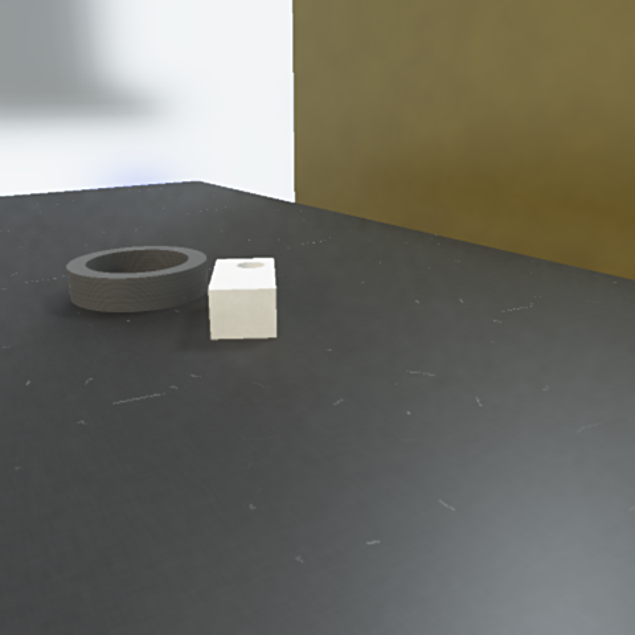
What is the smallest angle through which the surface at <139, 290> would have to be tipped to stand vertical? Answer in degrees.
Approximately 0 deg
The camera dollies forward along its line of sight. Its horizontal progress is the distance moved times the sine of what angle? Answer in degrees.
Approximately 71 deg
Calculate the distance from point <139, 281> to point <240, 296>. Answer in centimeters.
Approximately 9.1 centimetres
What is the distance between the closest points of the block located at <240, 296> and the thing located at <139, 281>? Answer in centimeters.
Approximately 1.9 centimetres
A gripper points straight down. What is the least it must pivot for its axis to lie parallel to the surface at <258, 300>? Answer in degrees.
Approximately 0 deg
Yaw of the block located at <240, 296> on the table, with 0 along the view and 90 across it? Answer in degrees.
Approximately 5 deg
